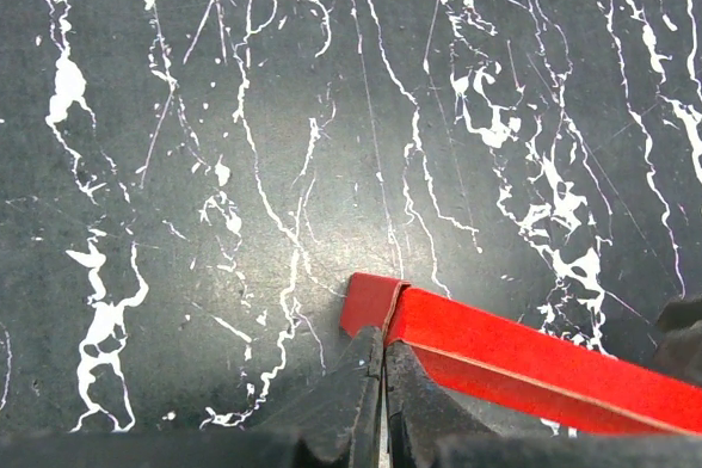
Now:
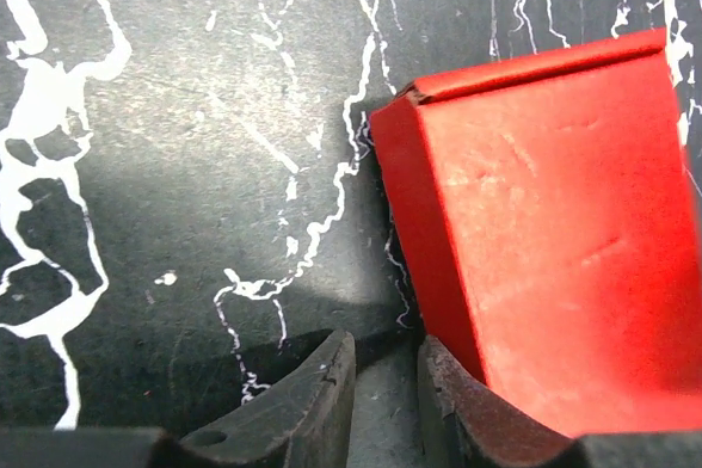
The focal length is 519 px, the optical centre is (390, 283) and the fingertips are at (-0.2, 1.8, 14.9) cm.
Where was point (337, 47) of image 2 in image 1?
[273, 261]
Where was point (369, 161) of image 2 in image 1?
[302, 328]
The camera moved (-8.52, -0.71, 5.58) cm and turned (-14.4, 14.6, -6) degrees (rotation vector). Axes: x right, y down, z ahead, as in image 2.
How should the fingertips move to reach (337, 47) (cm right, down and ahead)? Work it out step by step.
In image 1: (273, 261)
Lens distortion: small
Without the rotation = (273, 261) rotated by (14.4, -14.6, 6) degrees = (123, 94)
Disparity in x = 123 - 337 = -214 px
Pixels from centre = 123 - 390 = -267 px
Depth = (focal length * move right - pixels from centre * move ahead) / disparity = (519 * (-8.52) - (-267) * 5.58) / (-214) = (-4421.88 - (-1489.86)) / (-214) = -2932.02 / (-214) = 13.7 cm
Right of the camera = (x - centre x) * depth / focal length = (337 - 390) * 13.7 / 519 = -1.4 cm
Down from the camera = (y - centre y) * depth / focal length = (47 - 283) * 13.7 / 519 = -6.2 cm
From the fingertips = (right, down, depth) - fingertips = (-1.4, -6.2, 13.7) - (-0.2, 1.8, 14.9) = (-1.2, -8.0, -1.2) cm
Between the fingers? no
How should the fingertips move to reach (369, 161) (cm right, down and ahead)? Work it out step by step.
In image 1: (302, 328)
Lens distortion: small
Without the rotation = (302, 328) rotated by (14.4, -14.6, 6) degrees = (156, 177)
Disparity in x = 156 - 369 = -213 px
Pixels from centre = 156 - 390 = -234 px
Depth = (focal length * move right - pixels from centre * move ahead) / disparity = (519 * (-8.52) - (-234) * 5.58) / (-213) = (-4421.88 - (-1305.72)) / (-213) = -3116.16 / (-213) = 14.6 cm
Right of the camera = (x - centre x) * depth / focal length = (369 - 390) * 14.6 / 519 = -0.6 cm
Down from the camera = (y - centre y) * depth / focal length = (161 - 283) * 14.6 / 519 = -3.4 cm
From the fingertips = (right, down, depth) - fingertips = (-0.6, -3.4, 14.6) - (-0.2, 1.8, 14.9) = (-0.4, -5.2, -0.3) cm
Between the fingers? no
